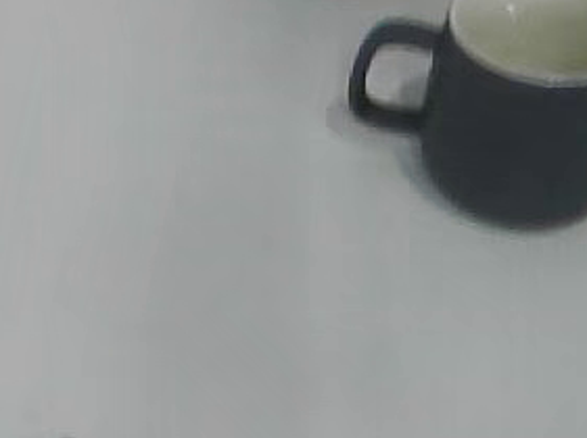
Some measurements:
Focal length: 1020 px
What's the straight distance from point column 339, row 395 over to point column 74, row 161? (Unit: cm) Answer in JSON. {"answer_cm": 17.2}
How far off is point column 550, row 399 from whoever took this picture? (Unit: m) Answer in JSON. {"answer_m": 0.369}
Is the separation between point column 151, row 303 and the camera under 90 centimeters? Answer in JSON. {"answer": true}
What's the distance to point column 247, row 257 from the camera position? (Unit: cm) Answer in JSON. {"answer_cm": 42.0}
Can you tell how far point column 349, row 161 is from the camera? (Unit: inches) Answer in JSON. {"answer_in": 18.1}
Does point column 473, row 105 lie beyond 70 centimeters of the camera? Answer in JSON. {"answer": false}
